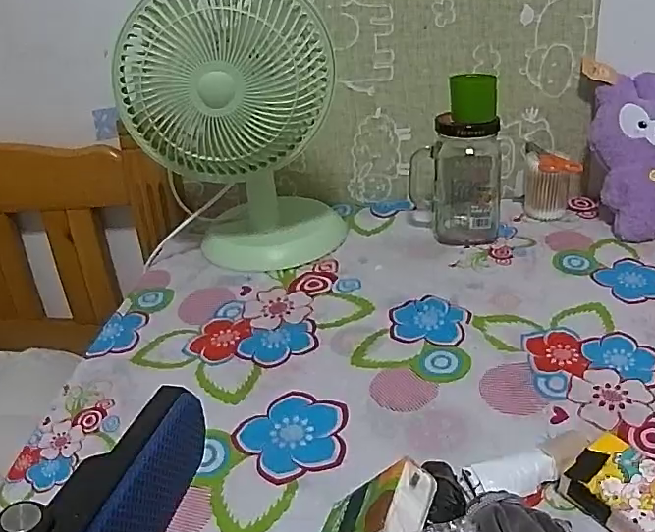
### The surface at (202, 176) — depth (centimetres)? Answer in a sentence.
Along the camera's viewing axis, the surface at (202, 176) is 59.7 centimeters out.

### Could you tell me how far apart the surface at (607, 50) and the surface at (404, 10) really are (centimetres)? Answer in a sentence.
Taking depth into account, the surface at (607, 50) and the surface at (404, 10) are 26.7 centimeters apart.

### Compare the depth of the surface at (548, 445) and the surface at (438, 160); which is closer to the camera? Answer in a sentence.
Looking at the surface at (548, 445) and the surface at (438, 160), what sits nearer the lens is the surface at (548, 445).

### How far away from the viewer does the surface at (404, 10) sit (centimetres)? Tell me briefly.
The surface at (404, 10) sits 68.8 centimeters from the camera.

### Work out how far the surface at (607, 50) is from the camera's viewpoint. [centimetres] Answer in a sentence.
From the viewpoint of this photo, the surface at (607, 50) is 67.5 centimeters away.

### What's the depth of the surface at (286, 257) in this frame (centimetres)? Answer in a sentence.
The range from the camera to the surface at (286, 257) is 66.3 centimeters.

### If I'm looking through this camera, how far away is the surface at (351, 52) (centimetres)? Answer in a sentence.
As far as I can tell, the surface at (351, 52) is 72.0 centimeters from the camera.

